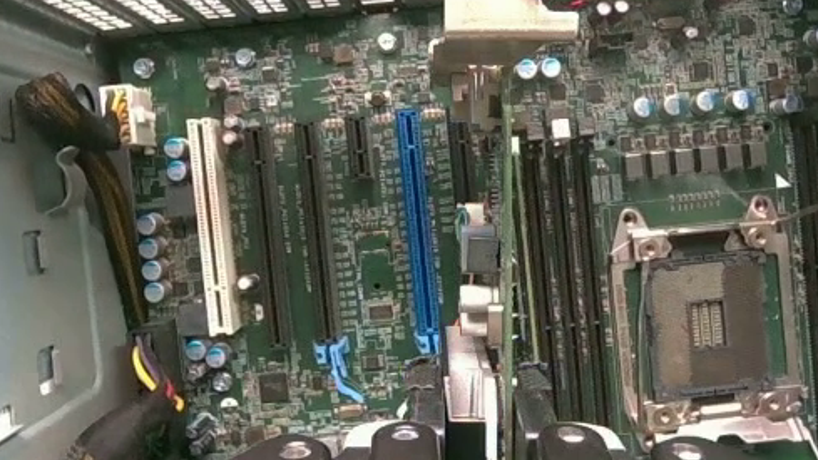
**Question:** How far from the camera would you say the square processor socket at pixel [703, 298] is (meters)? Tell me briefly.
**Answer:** It's about 0.273 m away.

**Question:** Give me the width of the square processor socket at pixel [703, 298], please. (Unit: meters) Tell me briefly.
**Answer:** I'd estimate 0.049 m.

